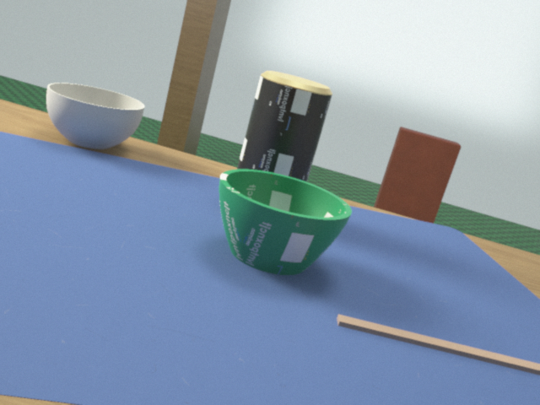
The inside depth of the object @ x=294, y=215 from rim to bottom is 2 inches.
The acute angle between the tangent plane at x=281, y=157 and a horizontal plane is 90°.
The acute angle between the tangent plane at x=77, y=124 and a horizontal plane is 70°.
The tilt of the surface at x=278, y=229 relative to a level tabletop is 75°.
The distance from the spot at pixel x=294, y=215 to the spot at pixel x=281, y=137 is 6 inches.
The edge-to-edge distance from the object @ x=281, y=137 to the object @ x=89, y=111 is 5 inches.
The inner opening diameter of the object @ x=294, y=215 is 4 inches.
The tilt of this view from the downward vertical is 73°.
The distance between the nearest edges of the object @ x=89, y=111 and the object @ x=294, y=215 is 7 inches.
